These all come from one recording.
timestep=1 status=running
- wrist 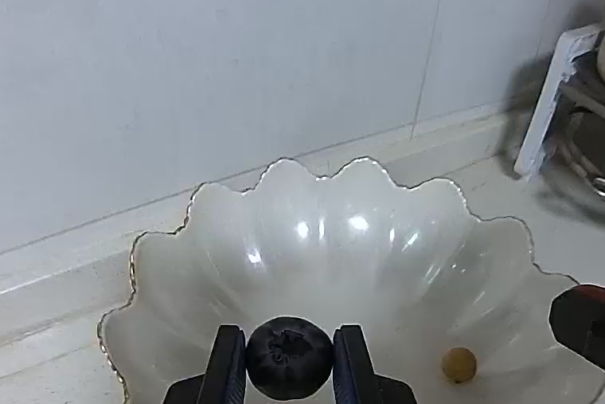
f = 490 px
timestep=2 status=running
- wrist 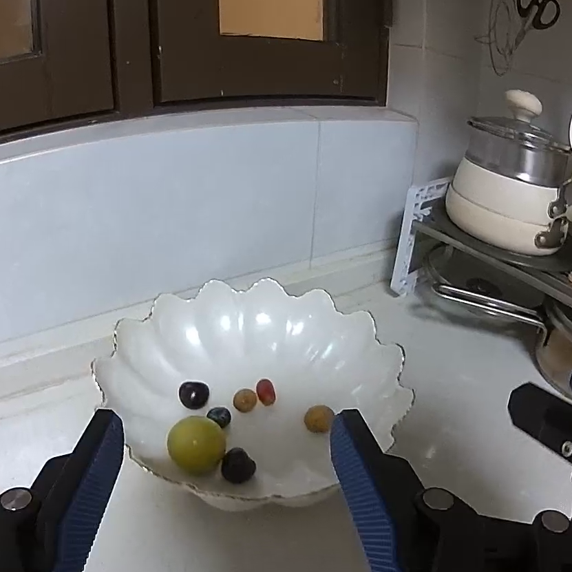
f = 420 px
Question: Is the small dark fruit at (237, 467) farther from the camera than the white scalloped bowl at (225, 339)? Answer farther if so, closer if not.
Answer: Closer.

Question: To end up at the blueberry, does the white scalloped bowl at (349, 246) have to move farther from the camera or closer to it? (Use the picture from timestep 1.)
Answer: Closer.

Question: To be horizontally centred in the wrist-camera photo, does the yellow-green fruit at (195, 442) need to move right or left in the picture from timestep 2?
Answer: Right.

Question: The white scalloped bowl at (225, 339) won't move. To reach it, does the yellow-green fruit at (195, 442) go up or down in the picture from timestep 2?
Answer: Up.

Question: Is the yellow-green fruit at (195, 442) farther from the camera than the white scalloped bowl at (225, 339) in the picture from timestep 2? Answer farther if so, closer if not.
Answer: Closer.

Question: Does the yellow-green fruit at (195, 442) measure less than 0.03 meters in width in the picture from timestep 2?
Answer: No.

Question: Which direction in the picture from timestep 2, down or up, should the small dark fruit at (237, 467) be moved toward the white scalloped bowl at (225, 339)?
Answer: Up.

